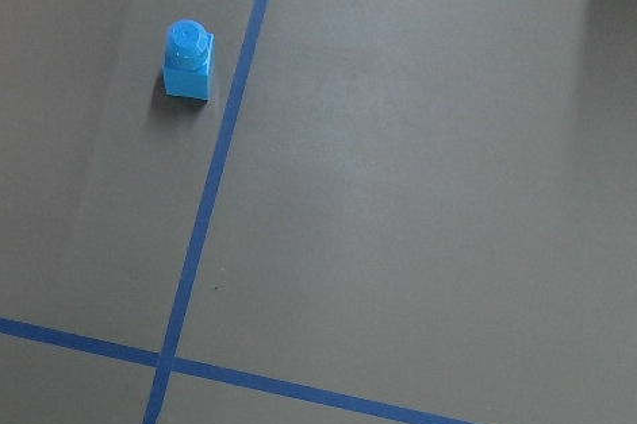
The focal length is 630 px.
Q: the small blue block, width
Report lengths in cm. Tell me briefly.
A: From the image, the width of the small blue block is estimated at 3.1 centimeters.
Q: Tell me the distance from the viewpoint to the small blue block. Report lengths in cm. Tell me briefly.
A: Looking through the camera, the small blue block is about 41.4 centimeters away.
